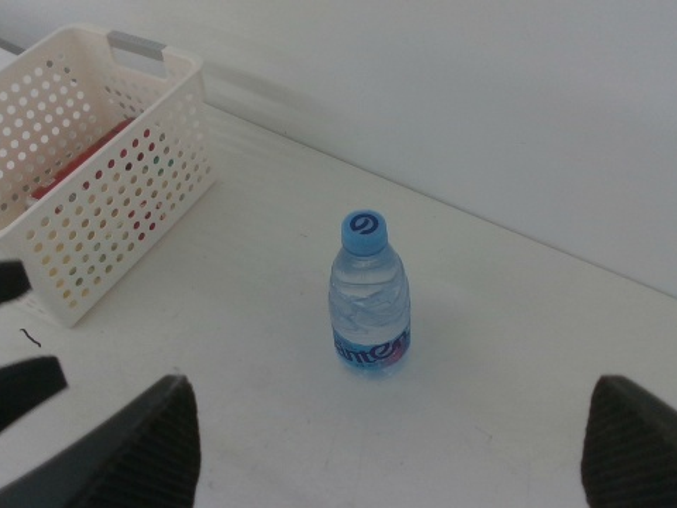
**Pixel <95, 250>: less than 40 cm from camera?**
no

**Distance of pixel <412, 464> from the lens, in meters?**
Close to 0.503 m.

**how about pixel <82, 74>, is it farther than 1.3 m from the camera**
no

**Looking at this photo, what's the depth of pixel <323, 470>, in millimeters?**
Estimated at 504 mm.

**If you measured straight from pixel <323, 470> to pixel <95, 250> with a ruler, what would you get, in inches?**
That's roughly 11.0 in.

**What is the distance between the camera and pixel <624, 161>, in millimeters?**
About 512 mm from the camera.

